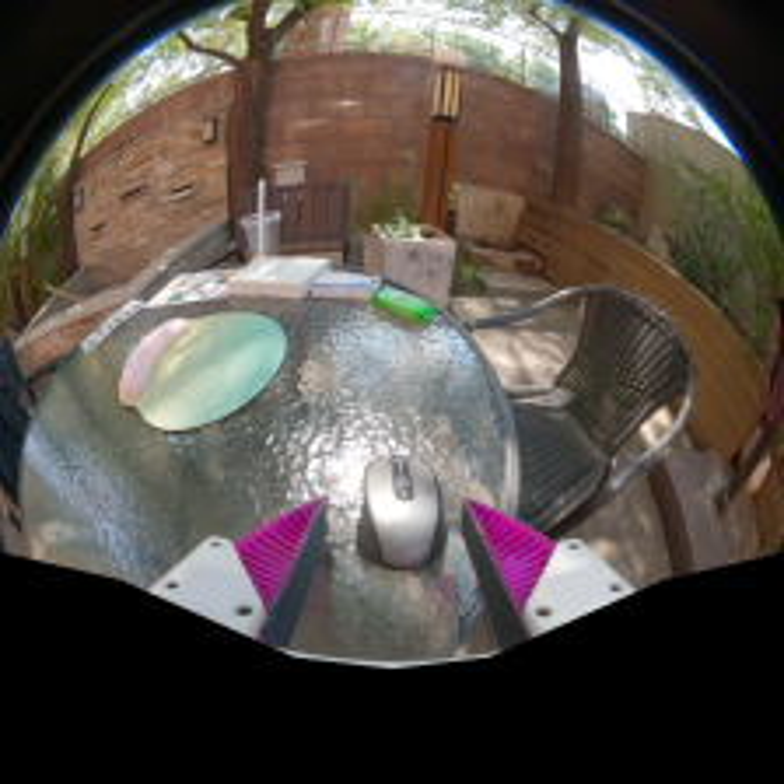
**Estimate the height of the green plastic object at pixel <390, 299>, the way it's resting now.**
0.8 inches

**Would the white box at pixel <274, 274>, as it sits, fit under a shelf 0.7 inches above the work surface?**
no

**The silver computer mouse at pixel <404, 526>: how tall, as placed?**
1.3 inches

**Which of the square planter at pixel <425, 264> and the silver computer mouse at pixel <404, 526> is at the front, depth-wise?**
the silver computer mouse

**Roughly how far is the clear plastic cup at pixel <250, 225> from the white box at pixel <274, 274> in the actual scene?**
6.0 inches

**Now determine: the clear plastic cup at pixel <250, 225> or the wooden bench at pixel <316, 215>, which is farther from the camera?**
the wooden bench

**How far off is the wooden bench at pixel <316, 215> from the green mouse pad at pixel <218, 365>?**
39.5 inches

